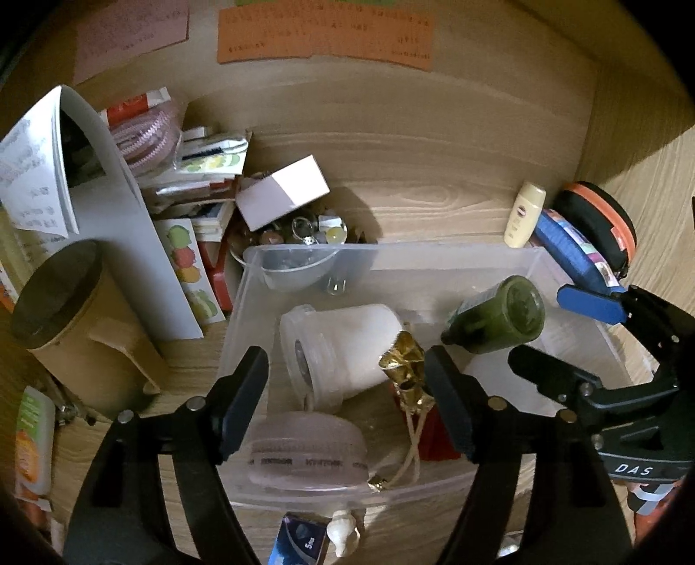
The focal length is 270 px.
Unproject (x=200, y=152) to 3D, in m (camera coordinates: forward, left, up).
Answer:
(0.156, 0.107, 0.093)

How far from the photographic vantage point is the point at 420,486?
0.253ft

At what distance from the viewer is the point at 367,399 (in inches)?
6.97

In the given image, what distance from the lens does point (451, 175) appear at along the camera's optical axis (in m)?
0.29

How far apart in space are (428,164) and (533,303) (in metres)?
0.21

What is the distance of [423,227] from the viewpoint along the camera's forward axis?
0.33 meters

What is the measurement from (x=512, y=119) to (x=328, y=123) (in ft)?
0.77

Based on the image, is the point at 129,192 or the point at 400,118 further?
the point at 400,118

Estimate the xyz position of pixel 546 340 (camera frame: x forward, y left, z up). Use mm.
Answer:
(194, -185, -56)

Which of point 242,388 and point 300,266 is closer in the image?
point 242,388

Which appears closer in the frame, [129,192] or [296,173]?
[129,192]

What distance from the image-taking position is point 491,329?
137 mm

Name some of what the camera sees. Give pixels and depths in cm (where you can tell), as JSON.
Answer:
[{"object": "pink case", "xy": [304, 452], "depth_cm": 9.4}, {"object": "white jar", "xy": [339, 348], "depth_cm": 14.0}, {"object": "tabletop", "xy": [434, 183], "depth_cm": 29.4}, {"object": "clear bin", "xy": [557, 280]}]

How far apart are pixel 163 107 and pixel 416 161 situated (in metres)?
0.26

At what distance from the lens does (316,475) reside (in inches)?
3.44

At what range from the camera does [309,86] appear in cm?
19.9

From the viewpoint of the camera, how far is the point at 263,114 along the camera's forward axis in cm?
20.7

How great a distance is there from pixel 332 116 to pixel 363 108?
3.2cm
